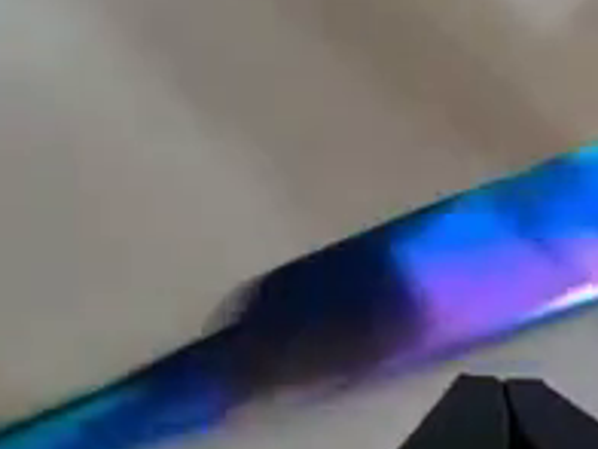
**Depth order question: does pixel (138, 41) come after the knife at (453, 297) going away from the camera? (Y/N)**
Y

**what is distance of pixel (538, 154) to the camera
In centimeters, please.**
around 14.2 cm

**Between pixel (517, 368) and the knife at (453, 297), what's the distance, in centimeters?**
around 1.3 cm

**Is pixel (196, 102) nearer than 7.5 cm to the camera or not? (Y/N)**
N

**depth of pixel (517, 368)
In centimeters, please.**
around 13.5 cm

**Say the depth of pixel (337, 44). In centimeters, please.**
around 15.6 cm

